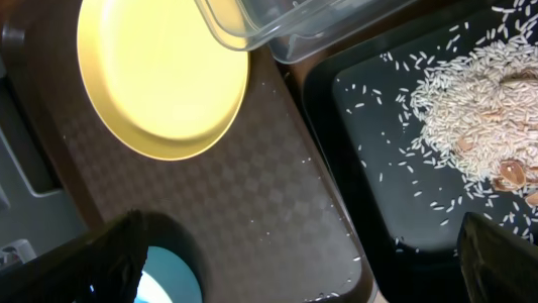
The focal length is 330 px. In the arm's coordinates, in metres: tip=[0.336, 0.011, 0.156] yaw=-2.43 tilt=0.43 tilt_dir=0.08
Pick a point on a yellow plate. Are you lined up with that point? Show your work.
Yellow plate: at (166, 80)
Where the gripper would land: (375, 130)
Offset right in the image ≈ -0.194 m
Offset up in the image ≈ 0.032 m
Image right, in the arm's axes = (cos(yaw), sin(yaw)) = (cos(-2.43), sin(-2.43)) = (-0.757, -0.653)
Image up, in the arm's axes = (-sin(yaw), cos(yaw)) = (0.653, -0.757)
Move = offset right × image right + offset up × image up = -0.194 × (-0.757, -0.653) + 0.032 × (0.653, -0.757) = (0.168, 0.102) m
Target = tip + move = (0.336, 0.011) + (0.168, 0.102) = (0.504, 0.113) m
Length of the move = √(0.168² + 0.102²) = 0.197 m
Lined up (within 0.02 m)? 0.197 ≥ 0.02, so no
